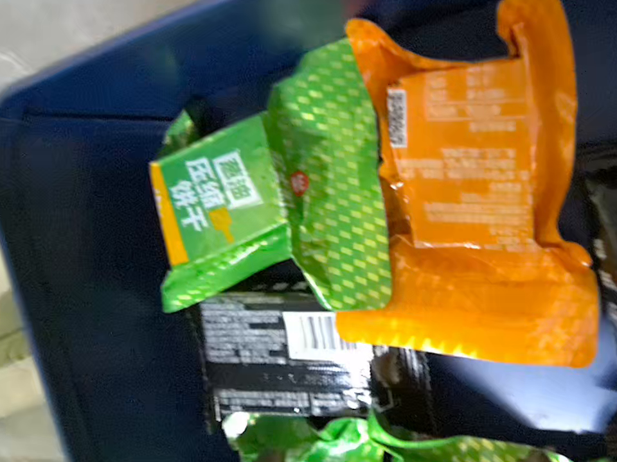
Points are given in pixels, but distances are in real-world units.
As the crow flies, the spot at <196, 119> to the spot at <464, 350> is 0.106 metres.
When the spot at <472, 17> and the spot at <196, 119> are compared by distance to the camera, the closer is the spot at <472, 17>.
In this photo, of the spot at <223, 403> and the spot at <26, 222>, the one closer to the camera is the spot at <26, 222>.
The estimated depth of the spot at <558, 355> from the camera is 0.103 metres.
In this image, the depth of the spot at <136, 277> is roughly 0.145 metres.
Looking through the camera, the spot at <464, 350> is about 0.112 metres away.
